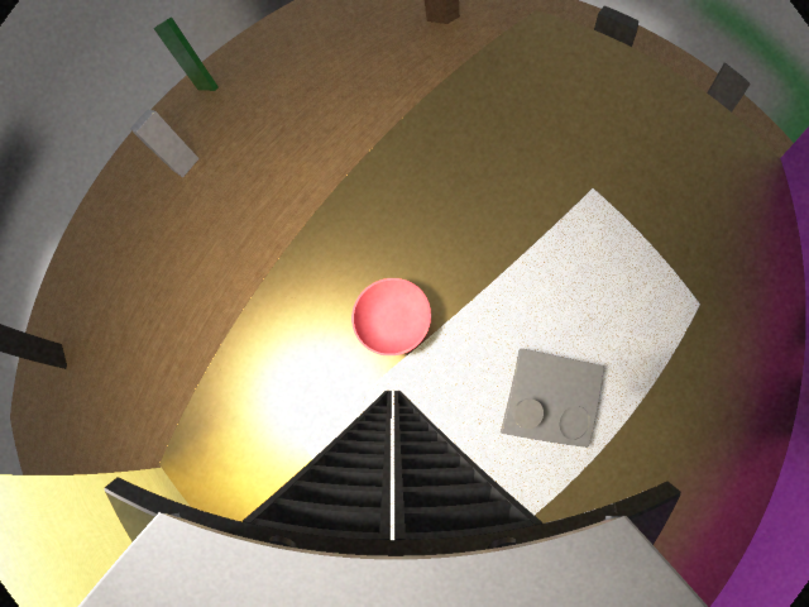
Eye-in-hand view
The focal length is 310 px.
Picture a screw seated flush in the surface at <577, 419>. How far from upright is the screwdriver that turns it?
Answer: 0 deg
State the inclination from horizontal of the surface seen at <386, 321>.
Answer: 0 deg
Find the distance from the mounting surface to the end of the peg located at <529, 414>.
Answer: 1.2 centimetres
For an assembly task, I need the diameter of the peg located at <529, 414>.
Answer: 3.5 centimetres
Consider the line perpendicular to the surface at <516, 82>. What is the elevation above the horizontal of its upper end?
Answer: 90 deg
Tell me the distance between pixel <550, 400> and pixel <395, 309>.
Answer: 22.6 centimetres
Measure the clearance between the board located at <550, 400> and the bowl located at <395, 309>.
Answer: 11.5 centimetres
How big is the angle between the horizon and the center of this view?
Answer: 71 deg
